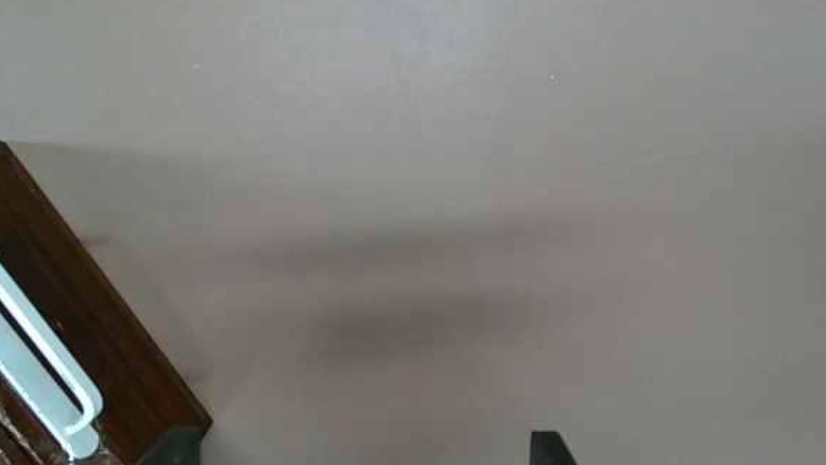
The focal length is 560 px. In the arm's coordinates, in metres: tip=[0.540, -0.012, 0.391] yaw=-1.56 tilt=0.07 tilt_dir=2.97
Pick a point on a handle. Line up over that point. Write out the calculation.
Handle: pixel (12, 328)
Going straight down, the gripper lands at: (392, 188)
Error right in the image ≈ -0.281 m
Error up in the image ≈ -0.074 m
Image right, in the arm's axes = (cos(yaw), sin(yaw)) = (cos(-1.56), sin(-1.56)) = (0.011, -1.000)
Image up, in the arm's axes = (-sin(yaw), cos(yaw)) = (1.000, 0.011)
Move = error right × image right + error up × image up = -0.281 × (0.011, -1.000) + (-0.074) × (1.000, 0.011) = (-0.077, 0.280) m
Target = tip + move = (0.540, -0.012) + (-0.077, 0.280) = (0.463, 0.268) m
Length of the move = √((-0.077)² + 0.280²) = 0.290 m
Lined up before moving (within 0.02 m)? 0.290 ≥ 0.02, so no
